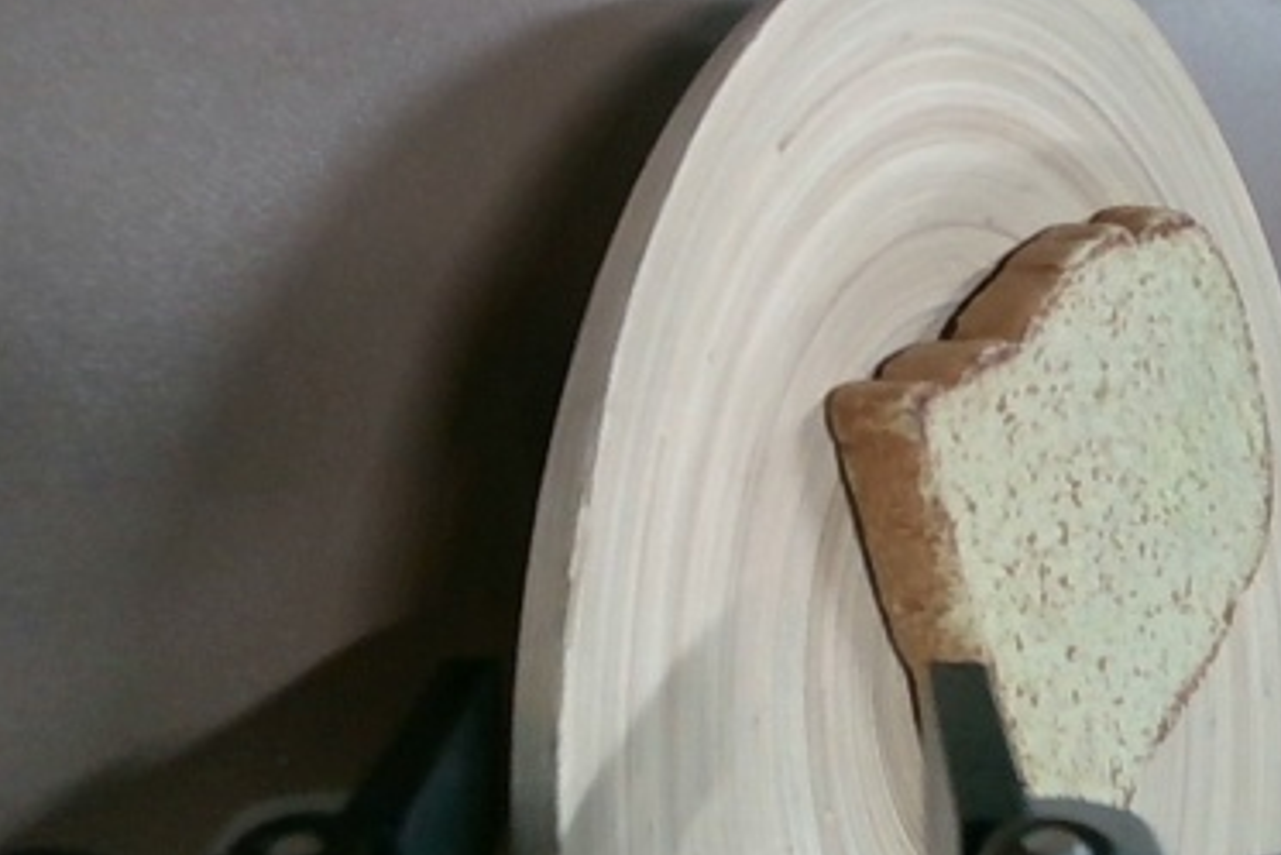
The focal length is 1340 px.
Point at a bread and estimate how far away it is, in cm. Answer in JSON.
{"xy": [1111, 482], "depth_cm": 27.8}
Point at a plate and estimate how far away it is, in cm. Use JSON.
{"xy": [819, 297], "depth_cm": 22.3}
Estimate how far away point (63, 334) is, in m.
0.149
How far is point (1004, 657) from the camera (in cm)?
23.8
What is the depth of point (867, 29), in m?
0.223
